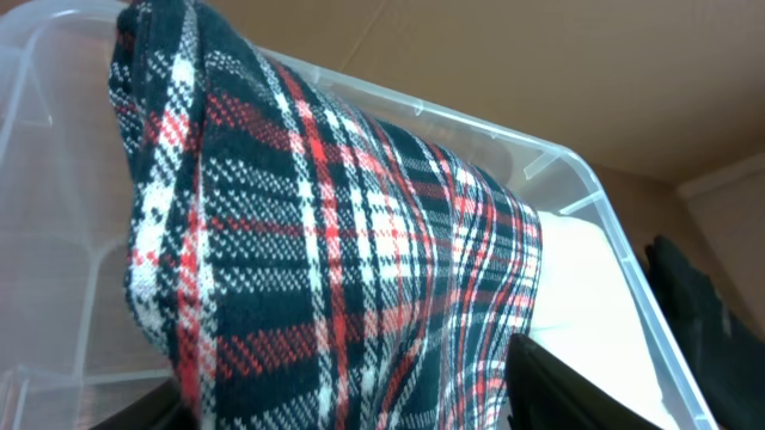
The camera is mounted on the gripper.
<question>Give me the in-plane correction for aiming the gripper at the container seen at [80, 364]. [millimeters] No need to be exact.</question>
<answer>Left 140 mm, then down 68 mm</answer>
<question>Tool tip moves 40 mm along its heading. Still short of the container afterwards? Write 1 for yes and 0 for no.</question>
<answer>1</answer>
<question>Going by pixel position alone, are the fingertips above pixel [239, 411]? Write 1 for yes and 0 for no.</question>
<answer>1</answer>
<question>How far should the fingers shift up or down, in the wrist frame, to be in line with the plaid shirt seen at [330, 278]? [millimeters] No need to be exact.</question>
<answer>Up 29 mm</answer>
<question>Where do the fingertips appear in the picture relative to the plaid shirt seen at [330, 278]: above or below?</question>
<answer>Below</answer>
